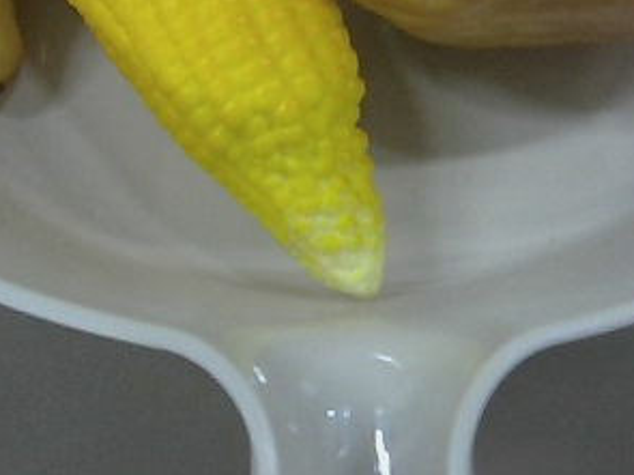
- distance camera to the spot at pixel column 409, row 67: 19.4 centimeters
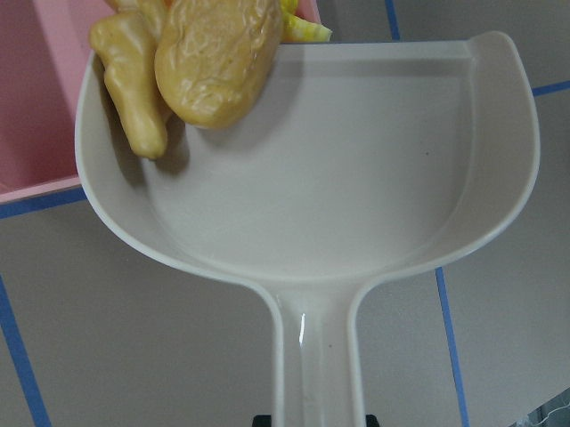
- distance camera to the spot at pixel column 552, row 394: 53.9 centimeters
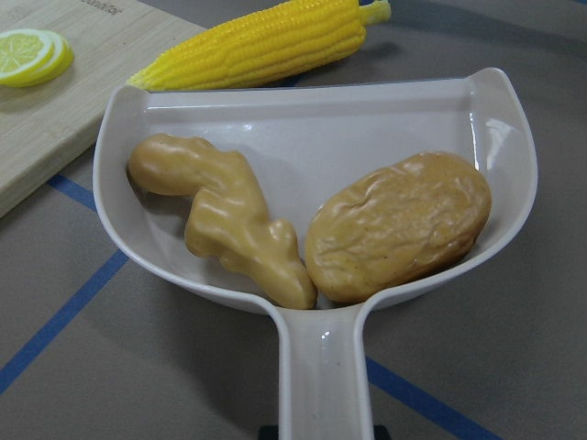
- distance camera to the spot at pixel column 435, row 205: 18.2 centimeters
